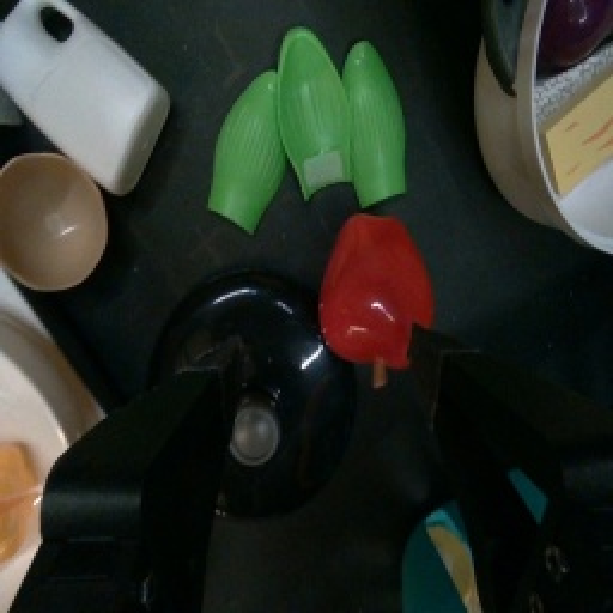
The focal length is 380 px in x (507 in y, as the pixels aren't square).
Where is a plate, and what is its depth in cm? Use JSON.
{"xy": [597, 209], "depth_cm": 17.1}
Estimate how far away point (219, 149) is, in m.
0.173
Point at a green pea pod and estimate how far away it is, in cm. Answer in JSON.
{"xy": [312, 132], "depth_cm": 17.0}
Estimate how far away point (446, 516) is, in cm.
22.6
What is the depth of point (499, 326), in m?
0.213
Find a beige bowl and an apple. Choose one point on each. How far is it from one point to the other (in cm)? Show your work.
Beige bowl: pixel (49, 216), depth ≈ 16.6 cm
Apple: pixel (377, 283), depth ≈ 15.4 cm
Gap across the image ≈ 14.6 cm
Depth gap = 16.6 − 15.4 = 1.2 cm
Straight-line distance = √(gap across the image² + depth gap²) = √(14.6² + 1.2²) = 14.6 cm
